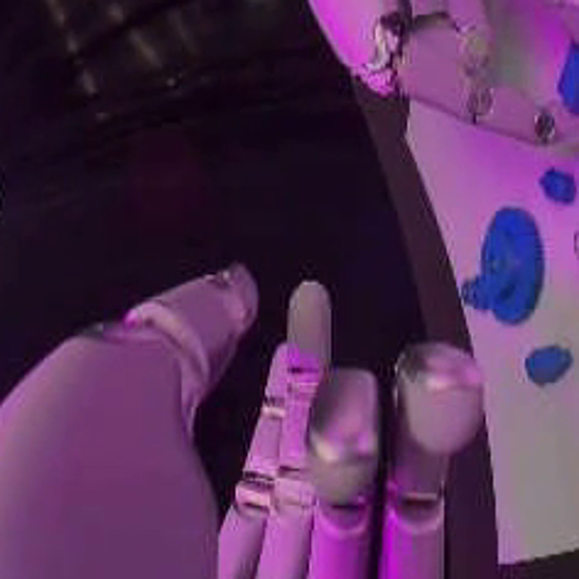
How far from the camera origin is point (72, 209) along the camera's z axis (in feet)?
3.652

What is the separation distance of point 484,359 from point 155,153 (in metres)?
1.233

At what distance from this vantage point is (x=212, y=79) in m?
1.264

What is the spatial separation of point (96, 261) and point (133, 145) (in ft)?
1.750

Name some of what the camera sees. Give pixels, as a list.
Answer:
- gear (509, 266)

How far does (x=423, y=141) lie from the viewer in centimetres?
38.7

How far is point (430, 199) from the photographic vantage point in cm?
38.5

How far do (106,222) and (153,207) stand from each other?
180 mm

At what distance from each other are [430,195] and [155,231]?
0.800 meters

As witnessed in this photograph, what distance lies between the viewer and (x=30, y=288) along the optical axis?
0.921 metres

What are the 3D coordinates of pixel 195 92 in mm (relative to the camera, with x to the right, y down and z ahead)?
(-334, -657, 1276)

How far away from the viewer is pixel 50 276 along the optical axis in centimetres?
93.7

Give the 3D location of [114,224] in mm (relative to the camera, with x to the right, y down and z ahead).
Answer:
(-564, -200, 1016)

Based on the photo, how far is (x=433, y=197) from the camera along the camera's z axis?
14.85 inches

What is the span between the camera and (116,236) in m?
0.979
